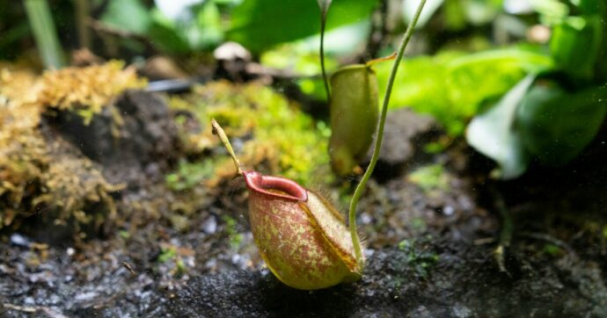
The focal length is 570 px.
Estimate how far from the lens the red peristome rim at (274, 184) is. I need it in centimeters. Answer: 29.3
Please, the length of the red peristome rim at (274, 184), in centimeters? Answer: 3.4
